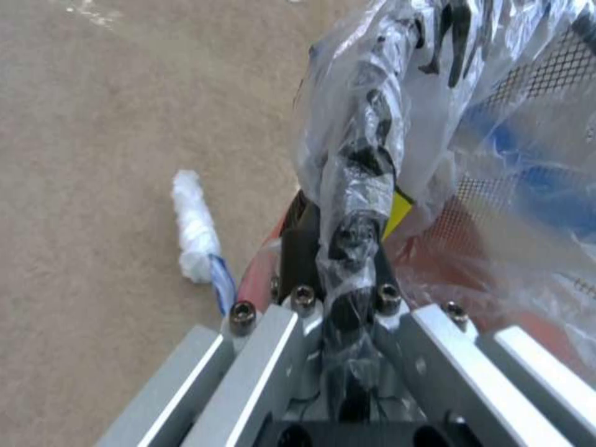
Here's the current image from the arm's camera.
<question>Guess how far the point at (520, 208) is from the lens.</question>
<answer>0.175 meters</answer>
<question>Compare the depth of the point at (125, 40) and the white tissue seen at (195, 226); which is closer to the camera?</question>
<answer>the white tissue seen at (195, 226)</answer>
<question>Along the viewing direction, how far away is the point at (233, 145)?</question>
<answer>0.582 meters</answer>
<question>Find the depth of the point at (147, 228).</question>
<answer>0.471 meters</answer>
